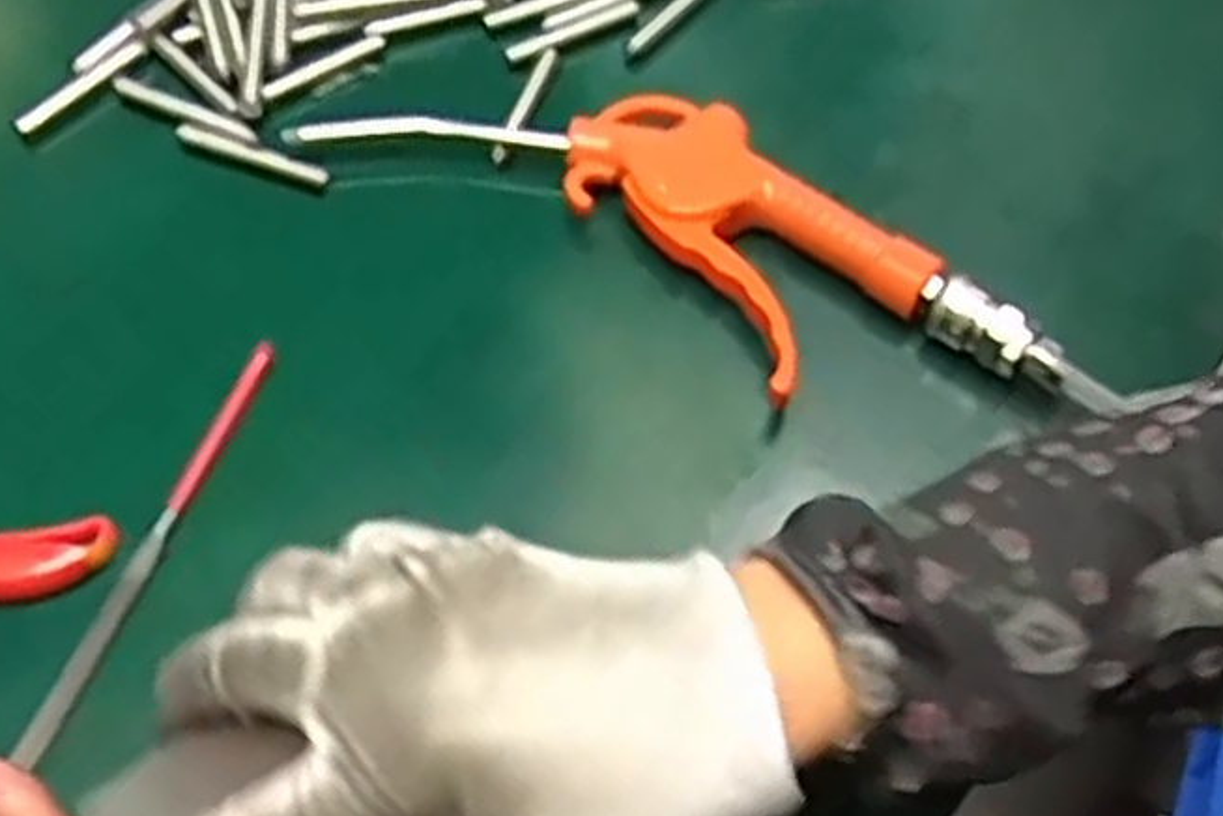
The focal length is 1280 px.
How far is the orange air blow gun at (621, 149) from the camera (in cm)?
44.9
